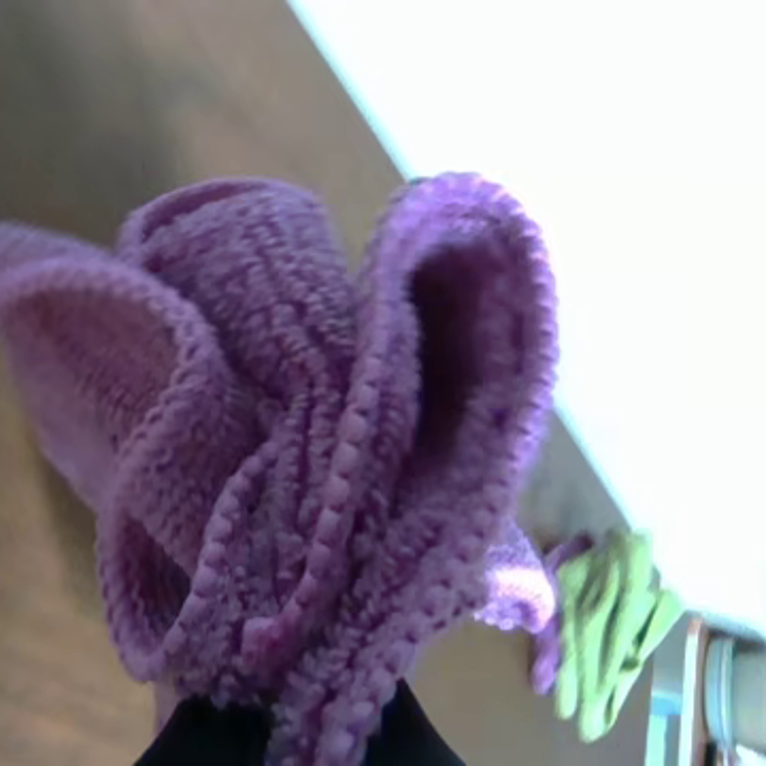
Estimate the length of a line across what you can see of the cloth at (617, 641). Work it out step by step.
Actual size ≈ 15.5 cm
Edge pixels: (615, 717), (622, 532)
Size in the image = √((622 - 615)² + (717 - 532)²) = 185 px
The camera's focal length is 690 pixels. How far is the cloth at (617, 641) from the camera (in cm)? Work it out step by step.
Distance = focal length × actual size / size in the image = 690 × 15.5 / 185 = 57.8 cm
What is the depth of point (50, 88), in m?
0.223
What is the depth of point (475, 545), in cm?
6.9
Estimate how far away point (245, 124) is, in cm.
29.7
